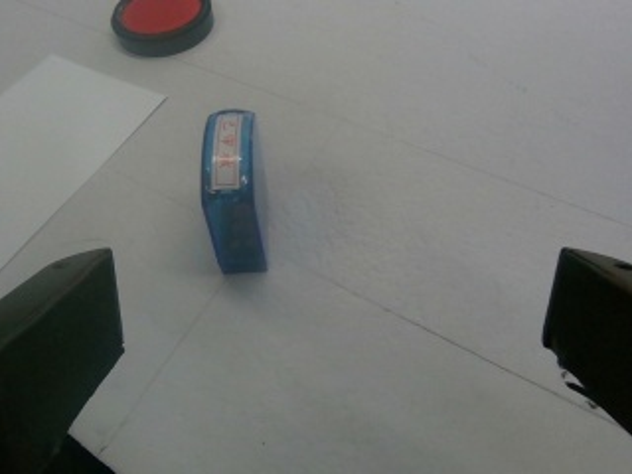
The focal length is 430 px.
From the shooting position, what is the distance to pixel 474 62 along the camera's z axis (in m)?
0.268

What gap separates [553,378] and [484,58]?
7.59 inches

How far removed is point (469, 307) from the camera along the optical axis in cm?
18.6

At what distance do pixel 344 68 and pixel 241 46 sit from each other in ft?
0.236

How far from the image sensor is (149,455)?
0.519 feet

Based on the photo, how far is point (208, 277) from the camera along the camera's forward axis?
0.642 feet

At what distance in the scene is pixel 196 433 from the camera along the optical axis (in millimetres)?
162

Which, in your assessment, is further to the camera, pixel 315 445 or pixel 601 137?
pixel 601 137

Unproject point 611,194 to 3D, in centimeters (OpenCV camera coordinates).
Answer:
(14.3, -2.1, 21.5)

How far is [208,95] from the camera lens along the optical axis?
259 millimetres

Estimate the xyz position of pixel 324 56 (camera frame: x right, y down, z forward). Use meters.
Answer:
(0.005, -0.116, 0.275)

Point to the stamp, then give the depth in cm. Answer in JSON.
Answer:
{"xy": [234, 182], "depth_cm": 15.2}

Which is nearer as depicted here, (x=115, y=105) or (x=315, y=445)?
(x=315, y=445)

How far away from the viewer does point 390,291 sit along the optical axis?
0.625 ft

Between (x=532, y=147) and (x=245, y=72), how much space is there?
17.2cm

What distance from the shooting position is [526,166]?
22.5cm

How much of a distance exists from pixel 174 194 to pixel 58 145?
0.279 ft

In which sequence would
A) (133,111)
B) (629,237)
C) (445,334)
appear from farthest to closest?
(133,111)
(629,237)
(445,334)
